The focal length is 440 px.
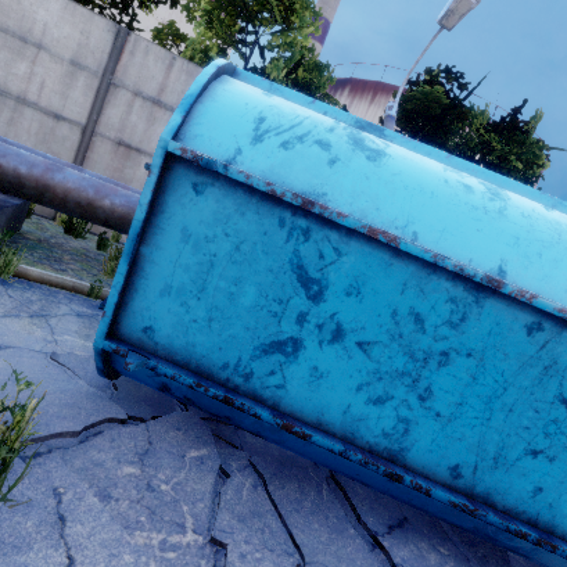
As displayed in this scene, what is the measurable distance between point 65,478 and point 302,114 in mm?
2718

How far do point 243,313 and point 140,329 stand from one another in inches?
27.8

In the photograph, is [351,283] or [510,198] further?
[510,198]

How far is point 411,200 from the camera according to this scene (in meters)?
2.66

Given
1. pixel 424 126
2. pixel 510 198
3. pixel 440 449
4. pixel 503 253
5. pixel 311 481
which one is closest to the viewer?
pixel 503 253

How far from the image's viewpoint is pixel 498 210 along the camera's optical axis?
9.05 feet

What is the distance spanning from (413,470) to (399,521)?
34.2 inches

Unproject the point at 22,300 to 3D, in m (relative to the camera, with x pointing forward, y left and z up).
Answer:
(4.73, 2.67, -0.16)

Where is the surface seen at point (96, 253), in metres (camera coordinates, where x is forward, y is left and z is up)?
(7.65, 3.12, 0.52)

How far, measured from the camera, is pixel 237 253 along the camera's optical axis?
276cm

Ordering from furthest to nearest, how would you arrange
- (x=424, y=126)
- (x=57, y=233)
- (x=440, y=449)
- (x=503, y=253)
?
(x=424, y=126) > (x=57, y=233) > (x=440, y=449) > (x=503, y=253)

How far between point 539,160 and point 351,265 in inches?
561

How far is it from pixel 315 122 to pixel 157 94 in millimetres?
6383

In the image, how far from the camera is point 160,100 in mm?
8370

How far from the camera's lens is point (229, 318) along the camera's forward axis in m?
2.85

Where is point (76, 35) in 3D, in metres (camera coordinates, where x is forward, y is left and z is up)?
(7.79, 3.54, 4.29)

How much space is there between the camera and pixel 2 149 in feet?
18.3

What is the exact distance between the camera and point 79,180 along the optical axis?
19.2 ft

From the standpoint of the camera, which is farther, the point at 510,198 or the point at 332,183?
the point at 510,198

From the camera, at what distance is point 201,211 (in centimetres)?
275

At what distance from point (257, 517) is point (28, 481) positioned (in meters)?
1.33

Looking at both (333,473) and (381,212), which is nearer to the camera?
(381,212)

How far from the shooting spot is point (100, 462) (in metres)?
2.85
